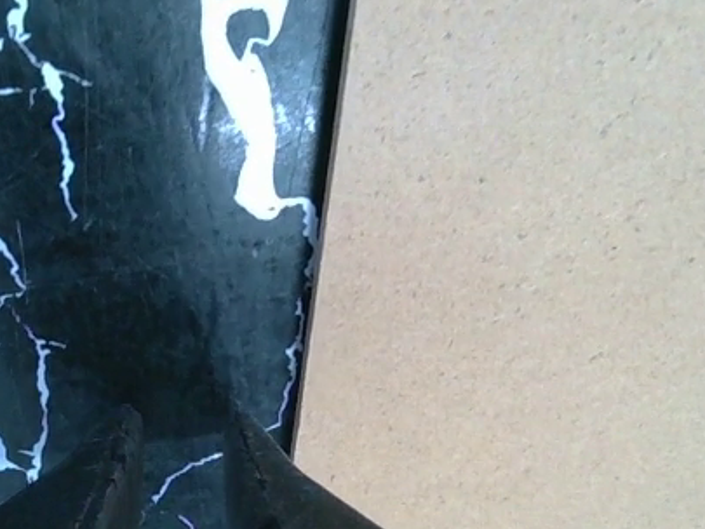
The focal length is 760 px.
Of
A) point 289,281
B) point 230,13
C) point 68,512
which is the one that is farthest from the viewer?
point 289,281

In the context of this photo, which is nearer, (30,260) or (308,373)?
(30,260)

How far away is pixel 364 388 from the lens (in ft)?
0.497

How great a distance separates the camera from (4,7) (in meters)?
0.101

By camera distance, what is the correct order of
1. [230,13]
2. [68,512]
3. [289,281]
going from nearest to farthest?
[68,512]
[230,13]
[289,281]

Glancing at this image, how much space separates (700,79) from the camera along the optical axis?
14.3cm

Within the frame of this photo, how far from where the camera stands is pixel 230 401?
0.146 metres

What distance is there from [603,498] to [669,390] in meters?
0.033

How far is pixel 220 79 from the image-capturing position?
0.116 m

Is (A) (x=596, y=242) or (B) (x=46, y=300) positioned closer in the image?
(B) (x=46, y=300)

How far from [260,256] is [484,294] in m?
0.044

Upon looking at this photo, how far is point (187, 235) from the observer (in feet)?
0.415

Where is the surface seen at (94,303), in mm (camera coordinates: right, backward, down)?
(-45, -127, 7)

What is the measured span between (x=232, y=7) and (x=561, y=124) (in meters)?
0.059

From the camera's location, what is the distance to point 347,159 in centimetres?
12.7

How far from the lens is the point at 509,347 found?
0.521 feet

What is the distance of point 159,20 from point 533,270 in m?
0.083

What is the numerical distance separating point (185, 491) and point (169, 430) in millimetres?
18

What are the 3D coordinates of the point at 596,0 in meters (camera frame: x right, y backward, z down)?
(0.036, -0.130, -0.040)

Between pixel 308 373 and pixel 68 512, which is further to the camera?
pixel 308 373

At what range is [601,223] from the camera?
0.495 feet

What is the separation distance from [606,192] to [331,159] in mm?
52

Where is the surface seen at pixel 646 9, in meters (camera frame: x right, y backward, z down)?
(0.045, -0.133, -0.040)
